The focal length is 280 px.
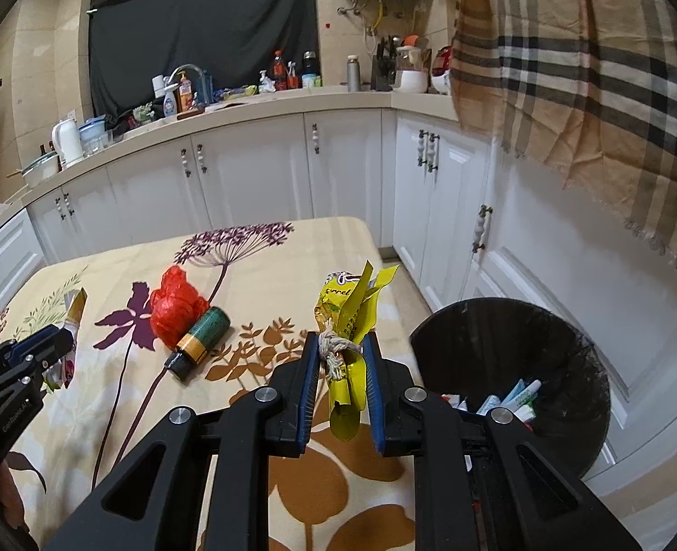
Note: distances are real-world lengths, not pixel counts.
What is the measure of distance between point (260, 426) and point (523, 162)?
0.56 m

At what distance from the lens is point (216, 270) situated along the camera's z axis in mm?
318

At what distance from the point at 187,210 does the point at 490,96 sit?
113.8cm

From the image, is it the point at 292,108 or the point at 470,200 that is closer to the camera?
the point at 470,200

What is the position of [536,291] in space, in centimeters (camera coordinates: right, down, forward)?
(37.8, 3.3, 44.2)

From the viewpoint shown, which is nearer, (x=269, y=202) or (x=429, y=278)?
(x=429, y=278)

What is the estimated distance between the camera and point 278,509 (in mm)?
121

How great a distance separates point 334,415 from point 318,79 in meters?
1.66

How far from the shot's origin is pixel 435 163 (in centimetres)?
75.4

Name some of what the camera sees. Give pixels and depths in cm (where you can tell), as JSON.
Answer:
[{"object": "checked cloth", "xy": [579, 81]}, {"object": "black bin", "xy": [515, 342], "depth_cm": 34.9}, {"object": "green bottle", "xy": [202, 340], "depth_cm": 21.0}, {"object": "red bag", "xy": [177, 303], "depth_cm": 21.1}, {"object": "yellow wrapper", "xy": [348, 324], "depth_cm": 12.8}]

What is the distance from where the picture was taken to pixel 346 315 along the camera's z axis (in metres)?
0.13

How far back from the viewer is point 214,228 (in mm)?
1128

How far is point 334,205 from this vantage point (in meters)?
1.17

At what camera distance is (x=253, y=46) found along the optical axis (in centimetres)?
114.7

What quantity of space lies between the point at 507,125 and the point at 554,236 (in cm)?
20.8

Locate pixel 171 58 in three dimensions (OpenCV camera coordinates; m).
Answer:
(-0.995, -1.267, 1.066)

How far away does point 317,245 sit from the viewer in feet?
1.13

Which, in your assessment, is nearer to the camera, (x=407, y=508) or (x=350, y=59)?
(x=407, y=508)
